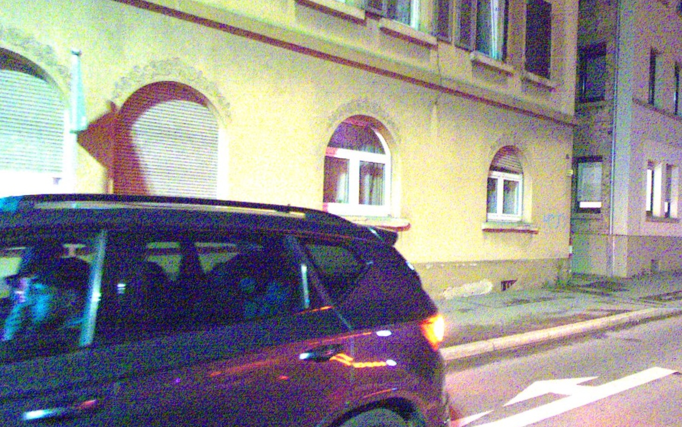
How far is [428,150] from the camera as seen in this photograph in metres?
10.1

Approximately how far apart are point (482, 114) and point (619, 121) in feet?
21.5

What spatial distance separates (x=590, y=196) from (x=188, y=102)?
12.5m

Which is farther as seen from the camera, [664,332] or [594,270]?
[594,270]

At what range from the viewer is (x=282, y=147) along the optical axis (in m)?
8.26

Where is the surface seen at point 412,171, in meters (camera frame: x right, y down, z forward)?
(1.24, -0.70, 9.87)

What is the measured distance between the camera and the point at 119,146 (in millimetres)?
7107

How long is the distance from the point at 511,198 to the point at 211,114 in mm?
7351

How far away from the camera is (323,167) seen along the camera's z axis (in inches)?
341

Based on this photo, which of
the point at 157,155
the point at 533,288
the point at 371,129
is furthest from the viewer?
the point at 533,288

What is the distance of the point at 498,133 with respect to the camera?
37.2ft

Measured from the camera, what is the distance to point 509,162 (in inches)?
472

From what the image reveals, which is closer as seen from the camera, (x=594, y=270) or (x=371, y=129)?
(x=371, y=129)

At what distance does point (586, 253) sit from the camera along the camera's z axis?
15896 millimetres

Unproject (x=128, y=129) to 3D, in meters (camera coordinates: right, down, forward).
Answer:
(-2.49, -0.95, 7.17)

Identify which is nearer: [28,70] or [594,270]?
[28,70]

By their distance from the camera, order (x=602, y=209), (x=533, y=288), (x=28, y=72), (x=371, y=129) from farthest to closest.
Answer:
1. (x=602, y=209)
2. (x=533, y=288)
3. (x=371, y=129)
4. (x=28, y=72)

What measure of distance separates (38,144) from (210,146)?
198 cm

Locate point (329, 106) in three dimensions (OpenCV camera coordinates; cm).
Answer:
(-14, -154, 875)

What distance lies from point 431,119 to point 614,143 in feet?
25.7

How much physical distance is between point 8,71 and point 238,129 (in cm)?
254

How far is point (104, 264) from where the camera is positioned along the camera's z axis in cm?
217

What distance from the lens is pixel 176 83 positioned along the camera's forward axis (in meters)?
7.56
